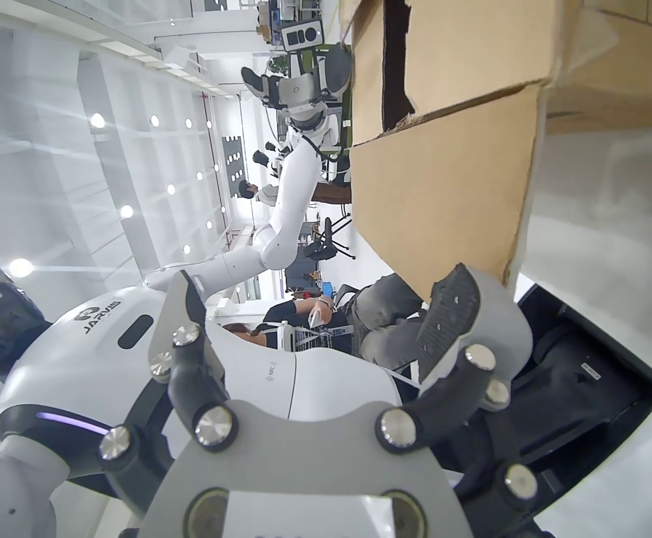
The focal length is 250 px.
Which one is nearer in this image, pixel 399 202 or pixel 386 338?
pixel 399 202

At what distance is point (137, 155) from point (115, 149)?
424 mm

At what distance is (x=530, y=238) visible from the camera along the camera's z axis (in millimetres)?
252

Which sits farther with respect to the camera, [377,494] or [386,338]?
[386,338]

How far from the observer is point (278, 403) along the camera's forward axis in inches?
14.11

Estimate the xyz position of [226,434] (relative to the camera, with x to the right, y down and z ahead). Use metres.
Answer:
(-0.020, 0.038, 0.054)

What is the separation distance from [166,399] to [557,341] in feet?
2.552

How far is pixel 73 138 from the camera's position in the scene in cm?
346.5

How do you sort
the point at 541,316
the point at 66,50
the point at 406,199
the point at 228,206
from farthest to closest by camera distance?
the point at 228,206 → the point at 66,50 → the point at 541,316 → the point at 406,199

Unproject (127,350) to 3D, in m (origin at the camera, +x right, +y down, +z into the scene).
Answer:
(-0.270, 0.125, 0.345)

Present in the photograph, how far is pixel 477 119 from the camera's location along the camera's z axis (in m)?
0.103

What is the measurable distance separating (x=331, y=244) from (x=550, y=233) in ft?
11.456

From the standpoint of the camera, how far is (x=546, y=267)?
23.5 centimetres

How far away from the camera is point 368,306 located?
41.25 inches

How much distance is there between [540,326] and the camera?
21.74 inches

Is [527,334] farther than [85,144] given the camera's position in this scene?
No

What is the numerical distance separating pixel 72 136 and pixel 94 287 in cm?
243.1

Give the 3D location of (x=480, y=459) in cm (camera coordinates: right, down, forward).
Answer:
(4.6, 5.4, 6.3)

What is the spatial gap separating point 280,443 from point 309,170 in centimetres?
54.4

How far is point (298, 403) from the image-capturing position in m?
0.361

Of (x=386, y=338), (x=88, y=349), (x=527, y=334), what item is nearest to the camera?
(x=527, y=334)

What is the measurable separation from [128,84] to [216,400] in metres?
6.184

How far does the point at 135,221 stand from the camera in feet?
15.102
